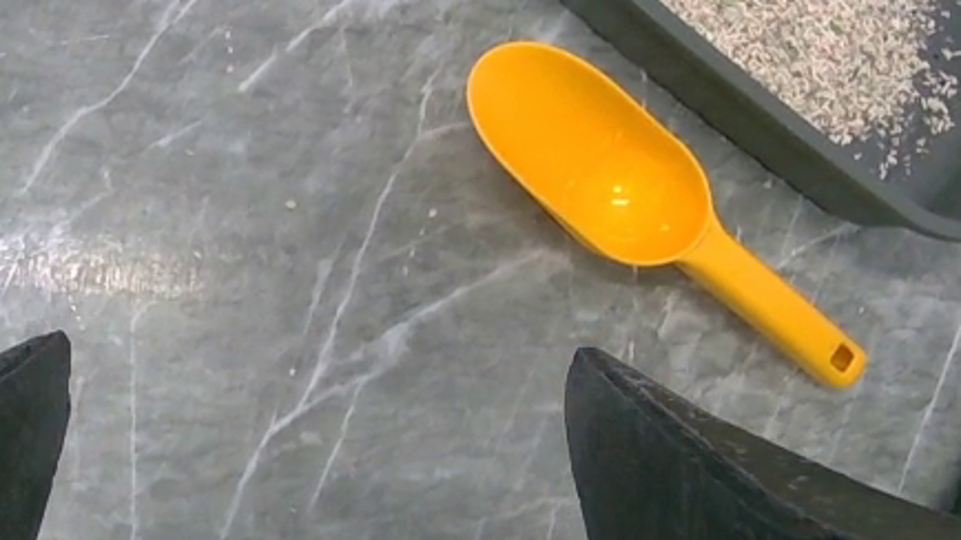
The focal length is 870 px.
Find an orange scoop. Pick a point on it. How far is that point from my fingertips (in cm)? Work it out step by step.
Where the fingertips would meet: at (316, 358), depth ~ 14.9 cm
Orange scoop: at (627, 189), depth ~ 39.0 cm
Forward = object depth - fingertip depth = 39.0 - 14.9 = 24.1 cm
Right of the fingertips ~ 13.0 cm
Down from the fingertips ~ -4.8 cm
Distance = sqrt(forward**2 + right**2 + down**2) = sqrt(24.1**2 + 13.0**2 + (-4.8)**2) = 27.8 cm
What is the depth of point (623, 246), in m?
0.377
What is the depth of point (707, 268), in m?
0.377
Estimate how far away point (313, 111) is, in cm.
39.2
